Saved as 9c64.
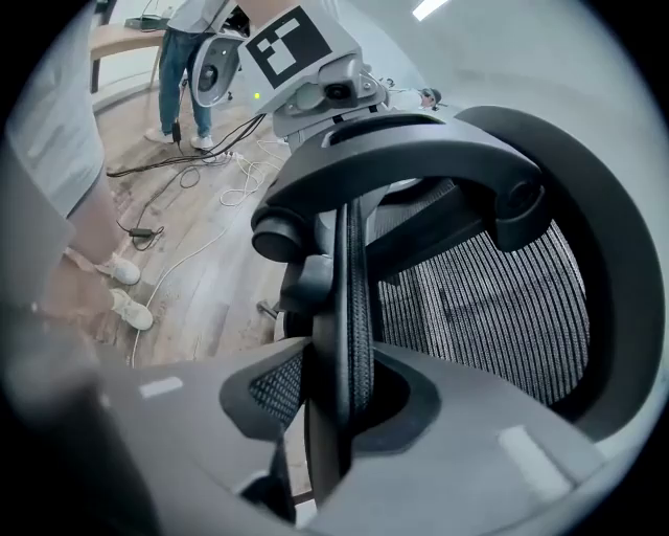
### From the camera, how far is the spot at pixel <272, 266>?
About 1.075 meters.

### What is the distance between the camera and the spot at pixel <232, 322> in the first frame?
About 0.763 meters.

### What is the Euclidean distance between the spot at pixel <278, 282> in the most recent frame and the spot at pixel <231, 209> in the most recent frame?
About 0.624 meters.

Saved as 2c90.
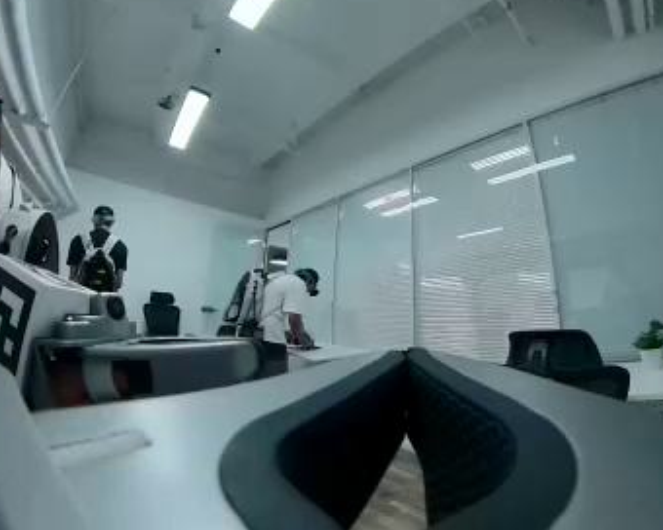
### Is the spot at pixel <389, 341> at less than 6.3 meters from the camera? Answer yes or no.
Yes.

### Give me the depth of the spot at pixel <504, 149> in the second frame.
About 1.793 meters.

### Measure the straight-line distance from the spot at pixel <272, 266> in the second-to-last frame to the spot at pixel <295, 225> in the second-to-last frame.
About 1.073 meters.

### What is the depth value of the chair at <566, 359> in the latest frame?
About 0.774 meters.

